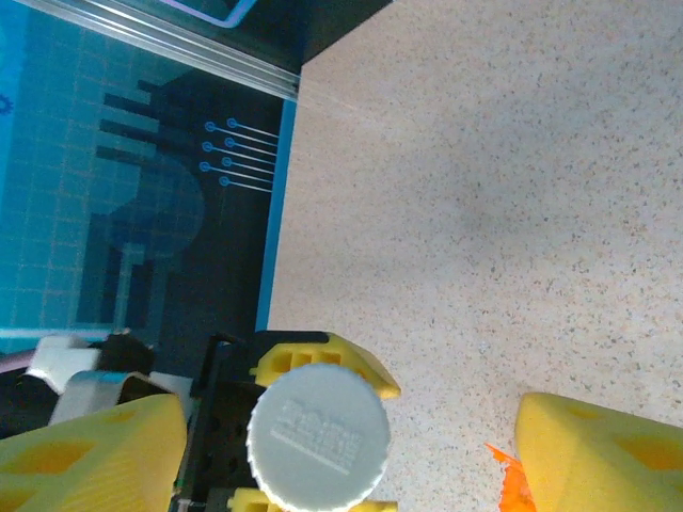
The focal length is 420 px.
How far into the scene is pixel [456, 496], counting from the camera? 0.376 meters.
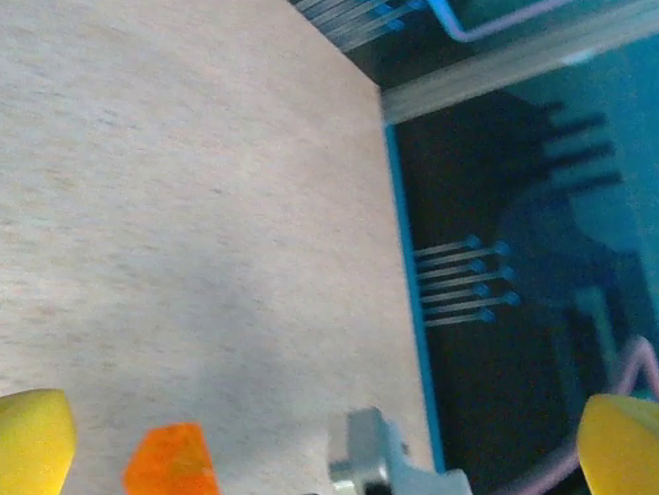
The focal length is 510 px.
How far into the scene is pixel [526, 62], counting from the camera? 0.751 meters.
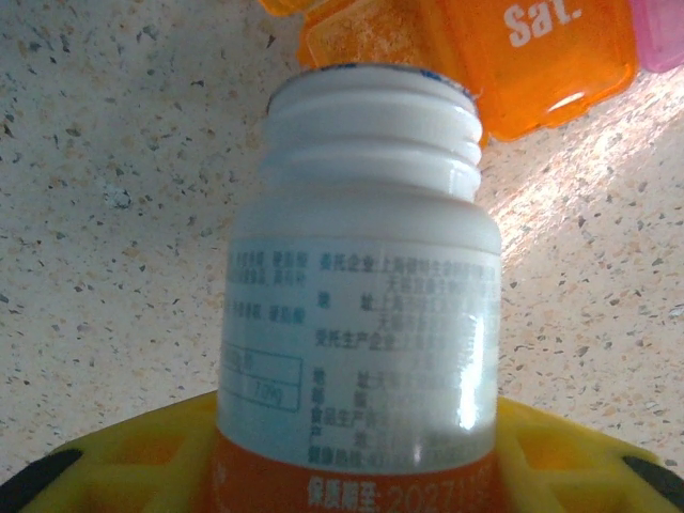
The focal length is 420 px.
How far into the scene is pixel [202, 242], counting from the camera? 0.127 meters.
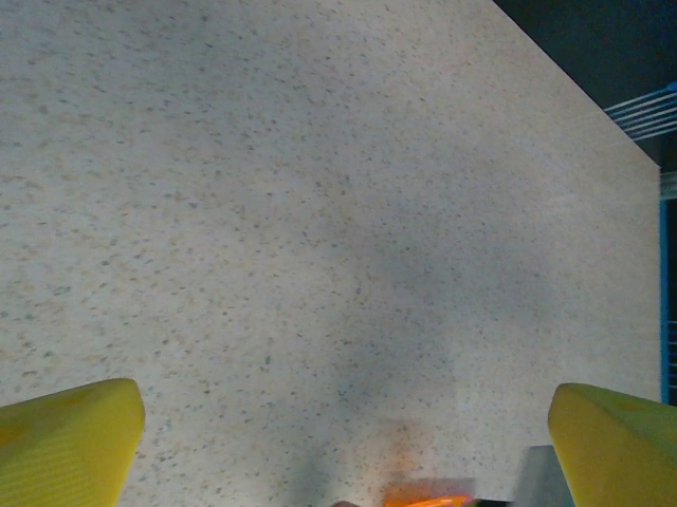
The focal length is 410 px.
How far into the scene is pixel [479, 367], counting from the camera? 0.387 meters.
